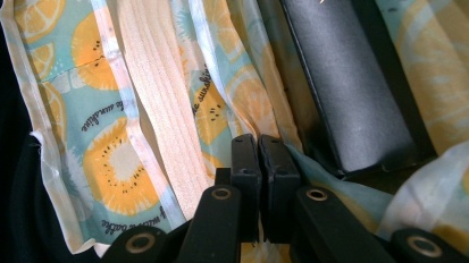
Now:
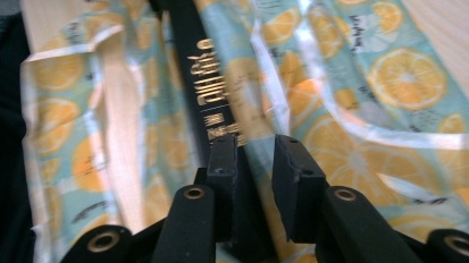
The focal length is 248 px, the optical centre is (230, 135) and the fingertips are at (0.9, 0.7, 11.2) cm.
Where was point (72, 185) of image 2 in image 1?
[76, 80]
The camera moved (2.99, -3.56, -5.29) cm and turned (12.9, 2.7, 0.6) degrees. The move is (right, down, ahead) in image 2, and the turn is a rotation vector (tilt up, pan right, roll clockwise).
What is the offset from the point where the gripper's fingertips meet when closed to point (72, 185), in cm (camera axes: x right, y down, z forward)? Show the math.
In image 1: (76, 80)
Lens distortion: small
With the camera's turn undone = (76, 80) rotated by (-12.9, -2.7, -0.6) degrees = (63, 138)
Disparity in y = 138 - 185 = -47 px
Pixels from centre = 138 - 135 = 3 px
Depth = (focal length * move down - pixels from centre * move ahead) / disparity = (248 * (-3.56) - 3 * (-5.29)) / (-47) = (-882.88 - (-15.87)) / (-47) = -867.01 / (-47) = 18.4 cm
Right of the camera: about -11.9 cm
Down from the camera: about 3.7 cm
Offset = (right, down, depth) - fingertips = (-11.9, 3.7, 18.4) - (0.9, 0.7, 11.2) = (-12.8, 3.0, 7.2) cm
Would the fingertips close on that exact spot? no
